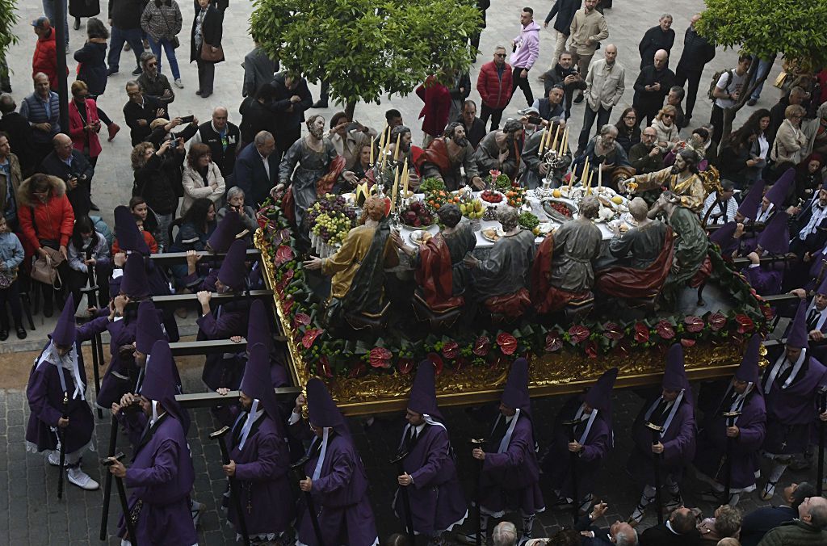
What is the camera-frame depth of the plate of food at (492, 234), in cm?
1167.2
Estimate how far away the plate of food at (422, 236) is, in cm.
1149.2
